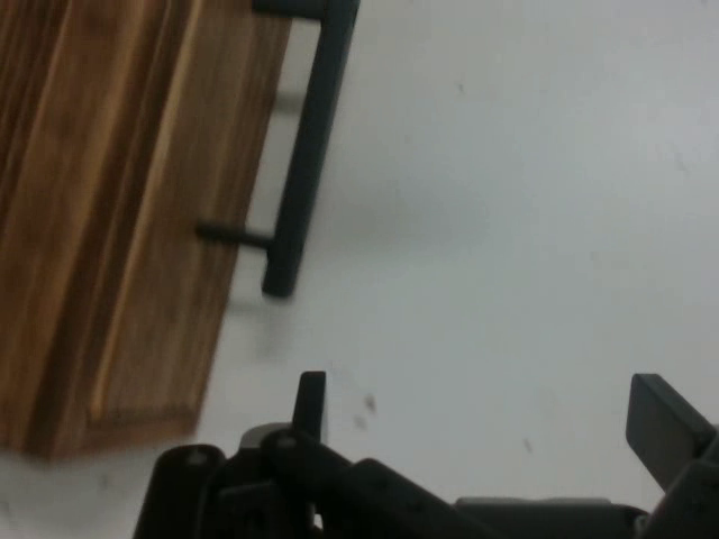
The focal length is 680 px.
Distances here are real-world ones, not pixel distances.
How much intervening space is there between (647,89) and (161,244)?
288 mm

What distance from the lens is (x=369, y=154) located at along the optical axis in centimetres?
42.2

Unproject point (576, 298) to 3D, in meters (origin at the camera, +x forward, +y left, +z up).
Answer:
(0.387, -0.123, -0.017)

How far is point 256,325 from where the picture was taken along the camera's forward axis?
415 mm

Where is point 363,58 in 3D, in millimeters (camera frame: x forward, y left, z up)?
(433, -2, 133)

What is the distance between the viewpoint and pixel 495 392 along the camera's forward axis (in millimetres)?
386

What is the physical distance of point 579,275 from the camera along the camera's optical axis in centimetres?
38.9

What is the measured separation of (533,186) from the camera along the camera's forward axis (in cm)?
40.1

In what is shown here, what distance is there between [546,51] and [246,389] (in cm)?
27.3

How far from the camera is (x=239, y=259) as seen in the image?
1.391 feet

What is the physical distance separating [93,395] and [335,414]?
0.150 m

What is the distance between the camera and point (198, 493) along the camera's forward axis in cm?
10.9

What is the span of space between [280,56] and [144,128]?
0.163 meters

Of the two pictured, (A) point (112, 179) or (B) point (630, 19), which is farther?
(B) point (630, 19)

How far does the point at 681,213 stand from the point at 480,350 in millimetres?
136

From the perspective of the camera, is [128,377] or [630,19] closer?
[128,377]

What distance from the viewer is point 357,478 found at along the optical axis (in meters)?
0.110

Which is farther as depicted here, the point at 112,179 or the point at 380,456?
the point at 380,456

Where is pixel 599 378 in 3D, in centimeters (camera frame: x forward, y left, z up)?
(37.9, -13.2, -6.1)

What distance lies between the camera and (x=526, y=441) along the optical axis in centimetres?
38.0

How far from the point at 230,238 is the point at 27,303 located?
11.4 cm
